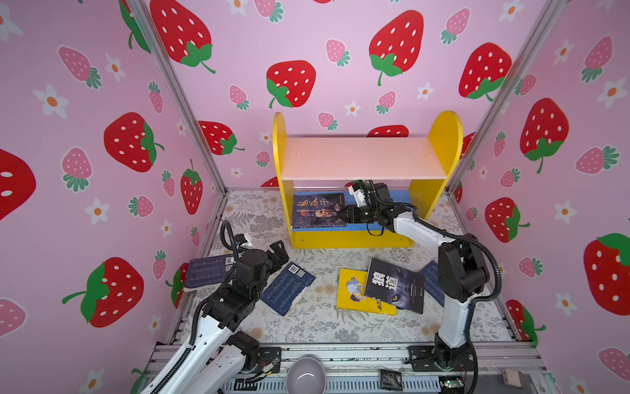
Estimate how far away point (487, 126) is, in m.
0.98
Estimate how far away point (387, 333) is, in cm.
80.9
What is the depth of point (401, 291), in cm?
86.3
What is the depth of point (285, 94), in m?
0.92
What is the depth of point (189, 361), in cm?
44.3
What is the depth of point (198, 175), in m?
1.06
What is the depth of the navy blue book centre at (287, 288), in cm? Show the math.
Physical size ≈ 17.6 cm
Edge pixels: (271, 306), (303, 269)
Size in the image = √((303 − 271)² + (306 − 269)²) = 49 px
Focal length ≈ 240 px
Depth = focal length × physical size ÷ size in the image = 240 × 17.6 ÷ 49 = 86.2 cm
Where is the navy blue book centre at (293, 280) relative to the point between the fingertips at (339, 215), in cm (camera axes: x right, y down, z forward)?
-17.7, 25.2, -0.9
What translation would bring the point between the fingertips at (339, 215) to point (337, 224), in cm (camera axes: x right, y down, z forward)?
-0.8, 3.3, -2.7
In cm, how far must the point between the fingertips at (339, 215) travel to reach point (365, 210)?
13.4
